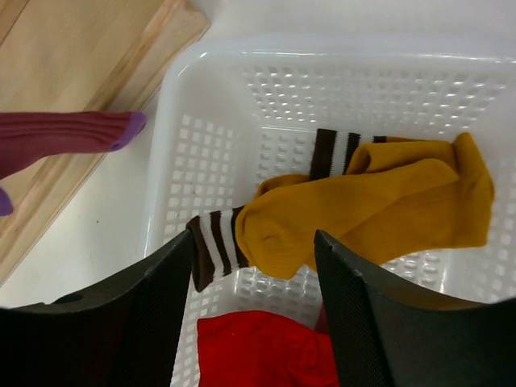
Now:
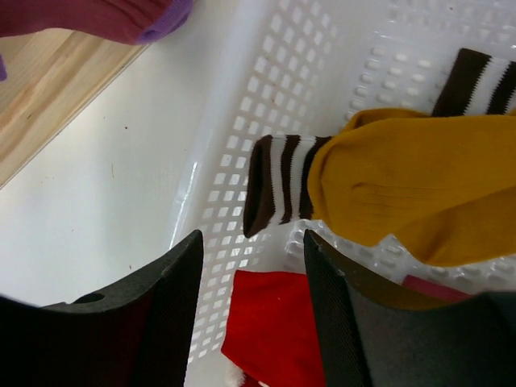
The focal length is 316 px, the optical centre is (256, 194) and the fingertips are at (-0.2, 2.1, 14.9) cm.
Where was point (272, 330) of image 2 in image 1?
[233, 361]
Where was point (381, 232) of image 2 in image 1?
[293, 267]
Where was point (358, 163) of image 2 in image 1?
[264, 222]
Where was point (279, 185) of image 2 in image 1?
[215, 248]
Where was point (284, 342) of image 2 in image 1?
[242, 368]
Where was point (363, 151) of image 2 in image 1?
[265, 213]
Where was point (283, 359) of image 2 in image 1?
[244, 381]
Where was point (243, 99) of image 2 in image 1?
[169, 200]
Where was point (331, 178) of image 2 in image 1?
[249, 236]
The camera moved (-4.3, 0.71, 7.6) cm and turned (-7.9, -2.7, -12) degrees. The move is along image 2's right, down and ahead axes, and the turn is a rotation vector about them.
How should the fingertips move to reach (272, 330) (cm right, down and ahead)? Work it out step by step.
Match in image 1: (233, 361)
Lens distortion: small
Without the rotation = (233, 361) rotated by (7.9, 2.7, 12) degrees = (221, 302)
Parallax in x = 221 - 272 = -51 px
Pixels from centre = 221 - 256 = -35 px
Depth = (focal length · move right - pixels from centre · move ahead) / parallax = (316 · (-4.3) - (-35) · 7.6) / (-51) = (-1358.8 - (-266)) / (-51) = -1092.8 / (-51) = 21.4 cm
Right of the camera = (x - centre x) · depth / focal length = (272 - 256) · 21.4 / 316 = 1.1 cm
Down from the camera = (y - centre y) · depth / focal length = (330 - 194) · 21.4 / 316 = 9.2 cm
From the fingertips = (right, down, depth) - fingertips = (1.1, 9.2, 21.4) - (-0.2, 2.1, 14.9) = (1.3, 7.1, 6.5) cm
Between the fingers? no
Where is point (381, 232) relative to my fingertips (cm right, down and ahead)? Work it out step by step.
Match in image 1: (293, 267)
Lens distortion: small
Without the rotation = (293, 267) rotated by (7.9, 2.7, 12) degrees = (296, 230)
Parallax in x = 296 - 381 = -85 px
Pixels from centre = 296 - 256 = 40 px
Depth = (focal length · move right - pixels from centre · move ahead) / parallax = (316 · (-4.3) - 40 · 7.6) / (-85) = (-1358.8 - 304) / (-85) = -1662.8 / (-85) = 19.6 cm
Right of the camera = (x - centre x) · depth / focal length = (381 - 256) · 19.6 / 316 = 7.8 cm
Down from the camera = (y - centre y) · depth / focal length = (232 - 194) · 19.6 / 316 = 2.4 cm
From the fingertips = (right, down, depth) - fingertips = (7.8, 2.4, 19.6) - (-0.2, 2.1, 14.9) = (8.0, 0.3, 4.7) cm
Between the fingers? no
